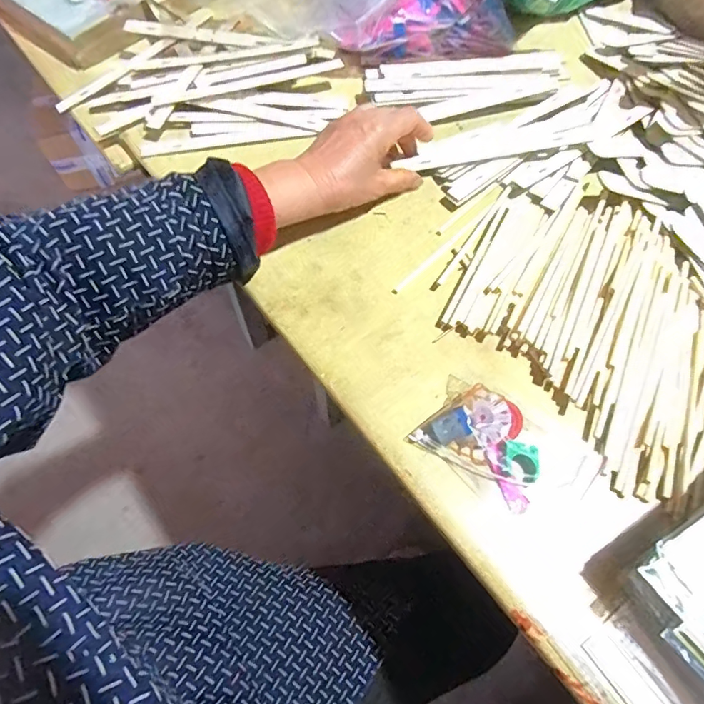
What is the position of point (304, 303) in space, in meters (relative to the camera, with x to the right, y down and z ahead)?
(-0.040, -0.041, 0.403)

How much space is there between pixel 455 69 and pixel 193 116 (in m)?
0.283

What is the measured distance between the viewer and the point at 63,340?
11.81 inches

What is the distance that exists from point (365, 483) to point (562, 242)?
0.741 meters

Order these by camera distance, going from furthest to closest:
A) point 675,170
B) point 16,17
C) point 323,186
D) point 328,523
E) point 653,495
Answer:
point 328,523 > point 16,17 > point 675,170 > point 323,186 > point 653,495

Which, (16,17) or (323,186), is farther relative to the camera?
(16,17)

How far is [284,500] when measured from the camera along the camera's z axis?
1058mm

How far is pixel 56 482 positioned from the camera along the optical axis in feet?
3.375

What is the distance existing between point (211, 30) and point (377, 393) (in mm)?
450

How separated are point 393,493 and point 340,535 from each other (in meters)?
0.138

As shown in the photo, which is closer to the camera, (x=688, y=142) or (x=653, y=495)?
(x=653, y=495)

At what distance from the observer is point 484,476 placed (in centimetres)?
33.7

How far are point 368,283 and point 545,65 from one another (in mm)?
344

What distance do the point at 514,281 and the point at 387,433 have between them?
0.554 feet

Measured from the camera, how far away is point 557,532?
0.321 metres

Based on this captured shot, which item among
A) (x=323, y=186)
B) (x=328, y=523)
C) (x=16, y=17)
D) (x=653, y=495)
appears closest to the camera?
(x=653, y=495)

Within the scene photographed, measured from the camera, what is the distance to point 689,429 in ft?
1.138

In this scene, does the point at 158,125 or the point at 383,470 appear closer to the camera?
the point at 158,125

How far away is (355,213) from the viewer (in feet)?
1.474

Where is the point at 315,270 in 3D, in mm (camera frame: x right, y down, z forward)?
(-31, -71, 419)

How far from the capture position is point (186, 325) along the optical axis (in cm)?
122.0

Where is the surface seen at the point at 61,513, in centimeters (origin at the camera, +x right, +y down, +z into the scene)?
(-61.0, 33.8, 100.9)

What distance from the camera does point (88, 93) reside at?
53.3cm
